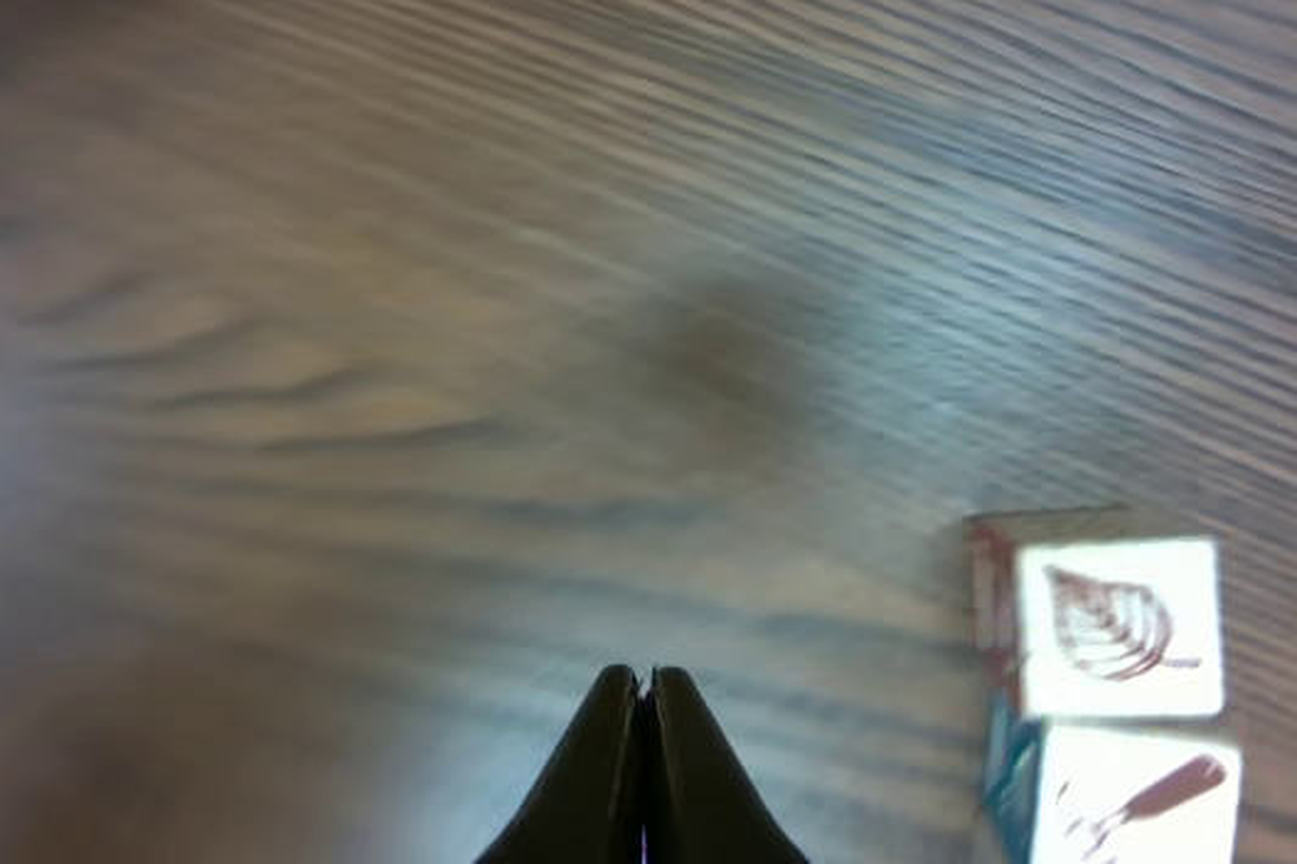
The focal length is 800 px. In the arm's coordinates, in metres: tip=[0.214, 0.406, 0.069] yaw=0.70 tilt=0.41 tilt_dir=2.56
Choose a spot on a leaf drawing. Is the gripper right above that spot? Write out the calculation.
Leaf drawing: at (1108, 616)
Going straight down, the gripper lands at: (684, 569)
Offset right in the picture ≈ 0.070 m
Offset up in the picture ≈ 0.002 m
Picture right, in the arm's axes = (cos(yaw), sin(yaw)) = (cos(0.70), sin(0.70)) = (0.765, 0.644)
Picture up, in the arm's axes = (-sin(yaw), cos(yaw)) = (-0.644, 0.765)
Move = offset right · picture right + offset up · picture up = 0.070 · (0.765, 0.644) + 0.002 · (-0.644, 0.765) = (0.052, 0.047) m
Goal = tip + move = (0.214, 0.406) + (0.052, 0.047) = (0.266, 0.453) m
Length of the move = √(0.052² + 0.047²) = 0.070 m
Lined up (within 0.02 m)? 0.070 ≥ 0.02, so no
